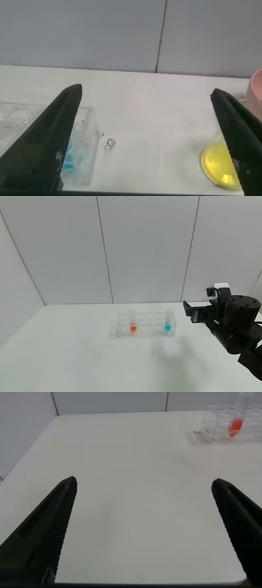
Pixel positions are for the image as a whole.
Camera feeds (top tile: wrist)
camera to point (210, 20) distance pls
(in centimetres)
32.5 cm
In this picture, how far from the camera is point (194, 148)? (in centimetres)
28.6 cm
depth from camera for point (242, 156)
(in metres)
0.085 m
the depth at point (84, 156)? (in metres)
0.265 m
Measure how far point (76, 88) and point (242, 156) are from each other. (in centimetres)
9.8 cm
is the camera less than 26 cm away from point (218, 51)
No
